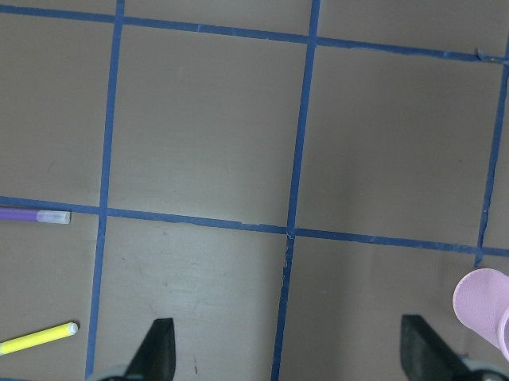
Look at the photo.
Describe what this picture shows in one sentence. A grey-brown surface divided by blue grid lines holds a purple pen, a yellow pen-like stick and a pink cup, with dark gripper fingers at the bottom edge.
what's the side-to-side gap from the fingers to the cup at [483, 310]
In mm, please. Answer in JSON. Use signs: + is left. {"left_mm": -254}
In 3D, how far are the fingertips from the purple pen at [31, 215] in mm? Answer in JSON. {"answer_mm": 428}
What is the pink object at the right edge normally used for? Holding drinks
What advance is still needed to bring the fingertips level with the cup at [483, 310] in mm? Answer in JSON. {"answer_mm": 259}
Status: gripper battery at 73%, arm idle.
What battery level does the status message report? 73%
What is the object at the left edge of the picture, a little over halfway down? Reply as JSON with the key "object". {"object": "purple pen"}
